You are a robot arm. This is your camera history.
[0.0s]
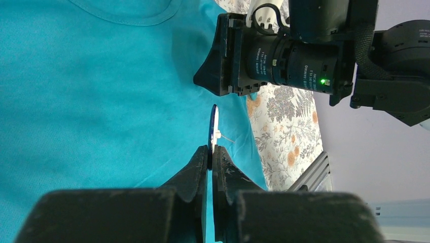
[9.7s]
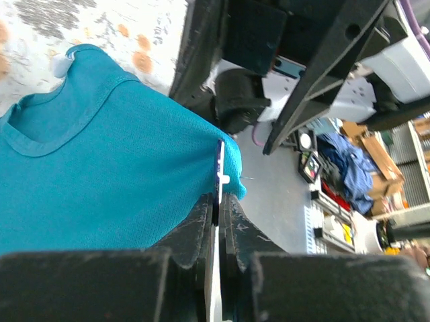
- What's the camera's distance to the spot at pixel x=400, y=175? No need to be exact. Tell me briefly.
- Approximately 134 centimeters.
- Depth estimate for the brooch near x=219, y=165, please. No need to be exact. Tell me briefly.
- Close to 14 centimeters.
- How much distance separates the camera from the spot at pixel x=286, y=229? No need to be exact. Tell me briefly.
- It's roughly 67 centimeters from the lens.
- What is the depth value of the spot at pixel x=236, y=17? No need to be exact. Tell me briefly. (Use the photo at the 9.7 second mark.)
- About 20 centimeters.
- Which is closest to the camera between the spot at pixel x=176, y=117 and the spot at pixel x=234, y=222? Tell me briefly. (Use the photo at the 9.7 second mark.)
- The spot at pixel x=234, y=222.
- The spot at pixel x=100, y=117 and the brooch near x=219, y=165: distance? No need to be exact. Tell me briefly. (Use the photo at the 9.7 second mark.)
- It's about 11 centimeters.
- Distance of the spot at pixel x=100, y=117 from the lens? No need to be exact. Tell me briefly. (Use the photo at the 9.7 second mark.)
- It's about 20 centimeters away.
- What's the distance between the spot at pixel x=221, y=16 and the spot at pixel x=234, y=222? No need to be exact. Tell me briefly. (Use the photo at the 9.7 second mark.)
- Estimated: 14 centimeters.
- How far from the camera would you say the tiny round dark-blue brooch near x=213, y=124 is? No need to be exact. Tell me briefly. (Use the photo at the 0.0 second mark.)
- The depth is 13 centimeters.
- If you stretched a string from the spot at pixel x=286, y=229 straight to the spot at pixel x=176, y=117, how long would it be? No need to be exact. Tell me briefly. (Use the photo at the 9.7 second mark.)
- Around 57 centimeters.
